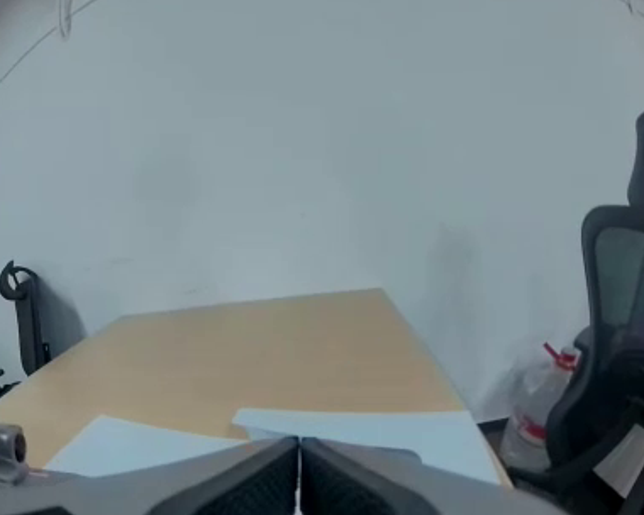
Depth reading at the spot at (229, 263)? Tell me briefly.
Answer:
The camera is 79.7 cm from the spot at (229, 263).
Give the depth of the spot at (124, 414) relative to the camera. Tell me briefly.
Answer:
30.2 cm.
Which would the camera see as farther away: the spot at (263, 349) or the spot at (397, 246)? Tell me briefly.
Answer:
The spot at (397, 246) is the more distant one.
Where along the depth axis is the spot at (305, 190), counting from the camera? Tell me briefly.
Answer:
I'd say 76.8 cm.
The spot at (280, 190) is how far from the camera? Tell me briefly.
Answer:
I'd estimate 76.7 cm.
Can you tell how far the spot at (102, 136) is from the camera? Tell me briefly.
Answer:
72.3 cm from the camera.
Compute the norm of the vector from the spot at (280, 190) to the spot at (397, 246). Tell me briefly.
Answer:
39.3 cm or so.
